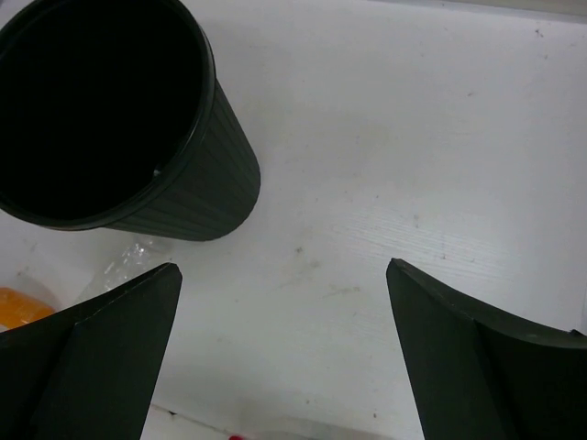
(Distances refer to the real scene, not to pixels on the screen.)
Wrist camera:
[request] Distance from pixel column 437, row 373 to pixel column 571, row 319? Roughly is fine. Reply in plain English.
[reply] approx 480 millimetres
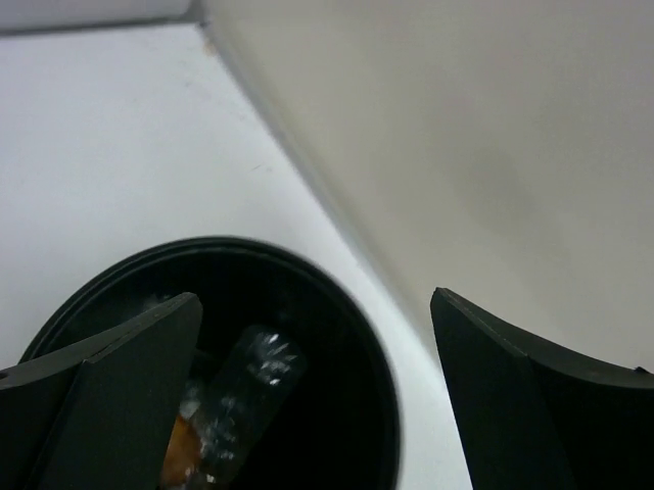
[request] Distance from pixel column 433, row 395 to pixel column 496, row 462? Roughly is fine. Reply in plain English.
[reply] approx 611 millimetres
